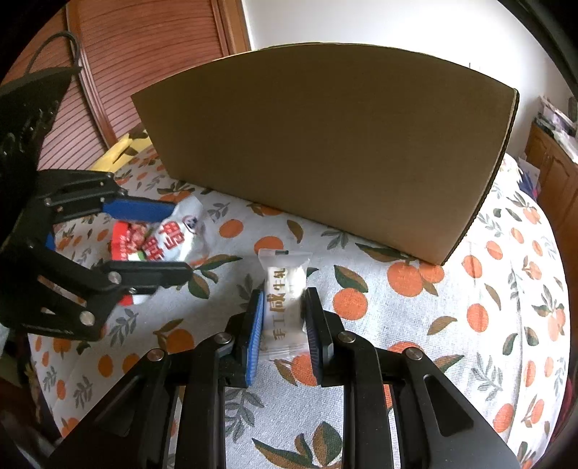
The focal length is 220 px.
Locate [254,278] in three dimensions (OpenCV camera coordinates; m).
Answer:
(-0.018, 0.025, 0.142)

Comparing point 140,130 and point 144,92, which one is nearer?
point 144,92

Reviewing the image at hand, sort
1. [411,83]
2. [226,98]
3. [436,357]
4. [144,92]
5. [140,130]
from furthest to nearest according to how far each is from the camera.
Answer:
[140,130] → [144,92] → [226,98] → [436,357] → [411,83]

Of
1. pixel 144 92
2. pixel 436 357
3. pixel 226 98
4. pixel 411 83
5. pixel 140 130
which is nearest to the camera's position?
pixel 411 83

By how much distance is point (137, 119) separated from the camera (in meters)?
0.592

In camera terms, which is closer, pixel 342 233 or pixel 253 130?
pixel 253 130

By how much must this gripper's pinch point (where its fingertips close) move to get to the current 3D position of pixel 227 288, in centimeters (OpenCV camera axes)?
(-3.8, -0.4, 1.1)

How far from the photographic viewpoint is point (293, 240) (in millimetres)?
158

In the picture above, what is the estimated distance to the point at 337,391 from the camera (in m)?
0.090

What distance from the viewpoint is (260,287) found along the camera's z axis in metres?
0.135

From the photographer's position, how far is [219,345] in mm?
72

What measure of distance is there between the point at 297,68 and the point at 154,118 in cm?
16.2

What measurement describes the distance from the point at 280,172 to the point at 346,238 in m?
0.064

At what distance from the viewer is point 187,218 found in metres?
0.144

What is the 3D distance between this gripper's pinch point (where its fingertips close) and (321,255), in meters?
0.039

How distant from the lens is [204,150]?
6.60 inches

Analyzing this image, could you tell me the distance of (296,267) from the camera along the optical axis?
0.122m

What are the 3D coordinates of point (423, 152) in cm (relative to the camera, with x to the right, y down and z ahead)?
(6.4, -3.9, 8.1)

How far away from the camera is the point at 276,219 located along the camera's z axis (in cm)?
17.4

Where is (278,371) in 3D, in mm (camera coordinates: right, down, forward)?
(-3, 70, 102)

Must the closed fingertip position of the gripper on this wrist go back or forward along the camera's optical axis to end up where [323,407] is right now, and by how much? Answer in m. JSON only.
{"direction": "back", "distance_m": 0.043}

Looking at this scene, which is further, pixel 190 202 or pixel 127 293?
pixel 190 202

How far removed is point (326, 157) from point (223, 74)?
7.9 centimetres

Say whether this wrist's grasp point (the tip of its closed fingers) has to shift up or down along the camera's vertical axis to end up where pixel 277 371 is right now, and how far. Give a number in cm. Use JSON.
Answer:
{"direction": "down", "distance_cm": 3.3}

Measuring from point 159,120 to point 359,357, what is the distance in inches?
9.13

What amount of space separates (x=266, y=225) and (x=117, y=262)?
11.1cm

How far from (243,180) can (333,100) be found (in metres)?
0.104
